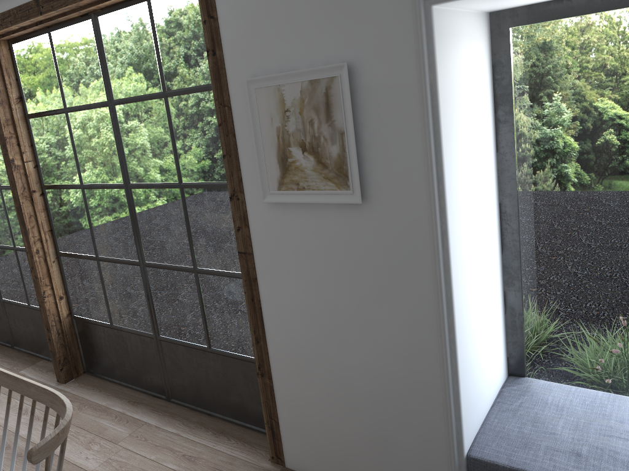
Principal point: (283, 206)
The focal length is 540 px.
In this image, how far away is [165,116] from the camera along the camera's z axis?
255cm

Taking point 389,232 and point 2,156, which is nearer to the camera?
point 389,232

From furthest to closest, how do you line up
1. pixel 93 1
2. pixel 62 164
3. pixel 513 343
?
pixel 62 164, pixel 93 1, pixel 513 343

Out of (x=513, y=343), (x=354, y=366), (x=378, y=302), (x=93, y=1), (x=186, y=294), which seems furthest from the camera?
(x=186, y=294)

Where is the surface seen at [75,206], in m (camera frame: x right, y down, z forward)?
(-1.22, 0.00, 3.19)

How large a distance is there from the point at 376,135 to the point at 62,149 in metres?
2.06

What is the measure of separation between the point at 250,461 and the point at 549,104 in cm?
199

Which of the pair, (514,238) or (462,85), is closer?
(462,85)

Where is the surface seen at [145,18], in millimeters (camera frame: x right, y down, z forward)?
(-631, -857, 2474)

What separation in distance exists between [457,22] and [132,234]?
1.95 m

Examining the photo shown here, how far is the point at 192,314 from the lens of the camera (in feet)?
9.17

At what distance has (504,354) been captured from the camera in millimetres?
2290

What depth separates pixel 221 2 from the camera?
2.02m

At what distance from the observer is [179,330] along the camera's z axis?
114 inches

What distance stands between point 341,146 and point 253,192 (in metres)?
0.47

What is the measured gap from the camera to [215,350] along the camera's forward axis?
275 cm

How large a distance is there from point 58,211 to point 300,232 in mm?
1905

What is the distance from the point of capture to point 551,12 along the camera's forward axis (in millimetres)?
1914

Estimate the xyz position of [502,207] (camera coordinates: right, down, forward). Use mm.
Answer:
(881, 5, 2183)

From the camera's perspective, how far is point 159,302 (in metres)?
2.94

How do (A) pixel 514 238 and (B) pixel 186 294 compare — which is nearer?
(A) pixel 514 238

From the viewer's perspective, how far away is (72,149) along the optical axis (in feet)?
10.0

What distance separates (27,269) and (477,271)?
302cm
